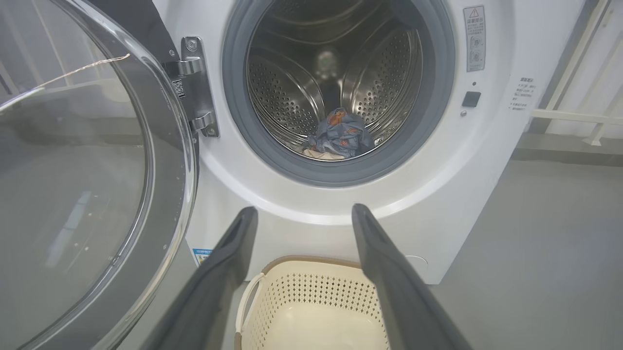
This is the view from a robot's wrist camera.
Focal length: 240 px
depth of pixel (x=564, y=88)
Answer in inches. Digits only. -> 42.2
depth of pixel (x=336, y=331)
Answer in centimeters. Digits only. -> 47.3
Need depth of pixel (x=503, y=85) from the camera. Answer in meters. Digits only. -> 0.308
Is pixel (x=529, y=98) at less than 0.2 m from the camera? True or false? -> False
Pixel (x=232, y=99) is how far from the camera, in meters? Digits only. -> 0.334
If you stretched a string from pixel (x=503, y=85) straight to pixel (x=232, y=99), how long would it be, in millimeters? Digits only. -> 376
